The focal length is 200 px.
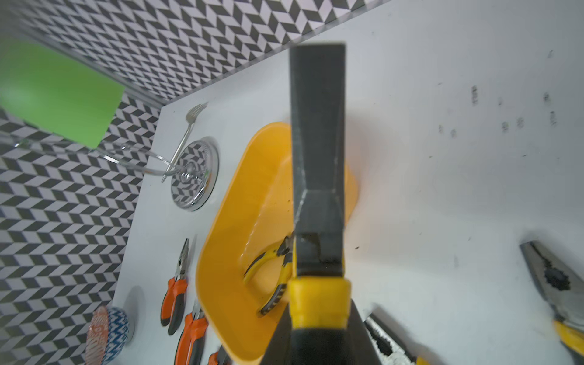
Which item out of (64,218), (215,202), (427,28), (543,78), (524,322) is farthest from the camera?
(64,218)

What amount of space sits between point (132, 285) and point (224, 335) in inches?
17.09

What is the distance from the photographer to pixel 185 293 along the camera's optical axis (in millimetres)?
387

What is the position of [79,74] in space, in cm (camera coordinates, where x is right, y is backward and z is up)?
(-23.2, -21.3, 11.1)

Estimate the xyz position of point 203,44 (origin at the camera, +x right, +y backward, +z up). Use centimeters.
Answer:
(-20.9, -43.6, 28.7)

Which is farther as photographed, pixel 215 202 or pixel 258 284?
pixel 215 202

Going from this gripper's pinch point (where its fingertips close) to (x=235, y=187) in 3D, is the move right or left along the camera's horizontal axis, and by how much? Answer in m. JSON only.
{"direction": "left", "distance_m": 0.101}

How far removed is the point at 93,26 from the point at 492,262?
764mm

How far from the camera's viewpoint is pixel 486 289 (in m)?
0.183

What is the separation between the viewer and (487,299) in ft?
0.597

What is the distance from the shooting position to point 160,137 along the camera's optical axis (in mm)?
601

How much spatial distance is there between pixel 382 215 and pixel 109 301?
2.544ft

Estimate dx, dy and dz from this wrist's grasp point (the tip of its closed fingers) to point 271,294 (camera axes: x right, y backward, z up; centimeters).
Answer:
(-4.7, -19.3, -8.8)

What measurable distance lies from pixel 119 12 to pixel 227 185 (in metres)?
0.374

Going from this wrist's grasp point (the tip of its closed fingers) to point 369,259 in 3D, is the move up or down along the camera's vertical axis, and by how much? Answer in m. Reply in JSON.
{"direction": "down", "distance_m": 0.026}

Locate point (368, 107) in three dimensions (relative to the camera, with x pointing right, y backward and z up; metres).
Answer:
(0.093, -0.282, 0.104)

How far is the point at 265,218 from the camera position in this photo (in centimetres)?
32.7

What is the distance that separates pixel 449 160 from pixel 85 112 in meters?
0.392

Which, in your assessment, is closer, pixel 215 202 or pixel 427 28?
pixel 427 28

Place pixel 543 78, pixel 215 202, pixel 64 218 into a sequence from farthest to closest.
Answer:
pixel 64 218
pixel 215 202
pixel 543 78

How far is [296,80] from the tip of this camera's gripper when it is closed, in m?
0.088

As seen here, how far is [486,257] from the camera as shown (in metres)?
0.188

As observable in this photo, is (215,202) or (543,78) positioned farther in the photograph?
(215,202)

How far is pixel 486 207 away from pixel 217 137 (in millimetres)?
464

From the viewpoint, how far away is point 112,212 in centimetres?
58.1

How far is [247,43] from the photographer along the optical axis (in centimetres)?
42.1

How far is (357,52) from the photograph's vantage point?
12.44 inches
